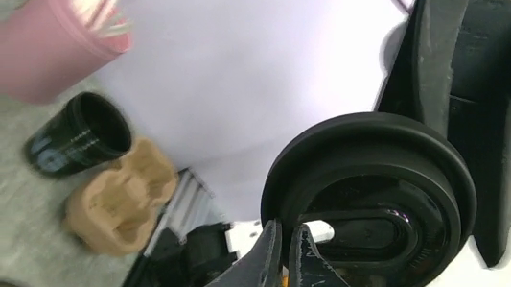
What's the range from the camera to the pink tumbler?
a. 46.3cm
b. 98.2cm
a. 46.3cm
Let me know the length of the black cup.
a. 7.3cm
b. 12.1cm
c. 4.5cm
b. 12.1cm
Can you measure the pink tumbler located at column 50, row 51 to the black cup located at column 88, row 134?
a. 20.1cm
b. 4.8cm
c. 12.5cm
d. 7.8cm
c. 12.5cm
